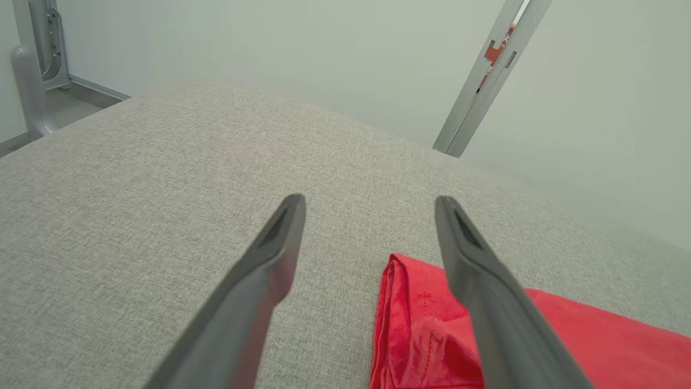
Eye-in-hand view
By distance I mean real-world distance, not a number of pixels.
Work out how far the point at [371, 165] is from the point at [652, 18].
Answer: 65.3 centimeters
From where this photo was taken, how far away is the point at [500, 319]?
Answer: 6.6 centimeters
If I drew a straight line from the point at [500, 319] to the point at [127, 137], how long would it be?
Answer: 32.6 centimeters
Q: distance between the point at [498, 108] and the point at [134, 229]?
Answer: 70.9 centimeters
